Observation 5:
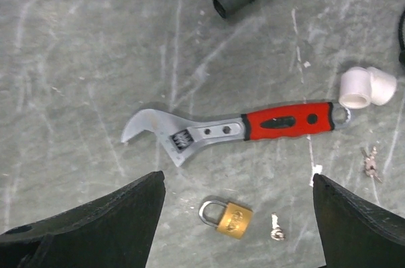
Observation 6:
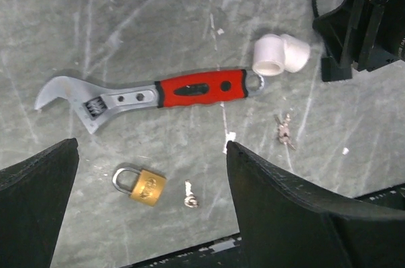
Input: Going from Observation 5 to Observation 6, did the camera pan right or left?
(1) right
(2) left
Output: (1)
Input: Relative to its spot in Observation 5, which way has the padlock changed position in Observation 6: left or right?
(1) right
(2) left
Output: (2)
